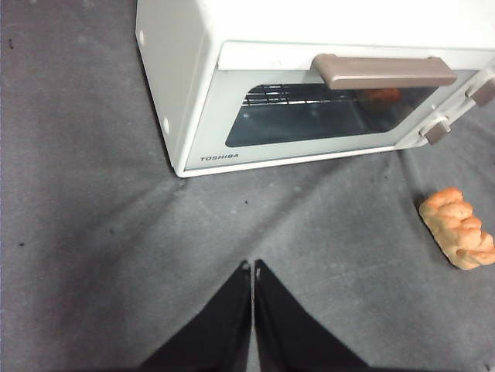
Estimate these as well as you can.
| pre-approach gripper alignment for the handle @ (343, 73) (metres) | right: 0.063, up: 0.059 |
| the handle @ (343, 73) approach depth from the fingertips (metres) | 0.161 |
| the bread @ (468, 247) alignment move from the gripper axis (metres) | right: 0.255, down: 0.145 |
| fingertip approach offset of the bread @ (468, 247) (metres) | 0.264 |
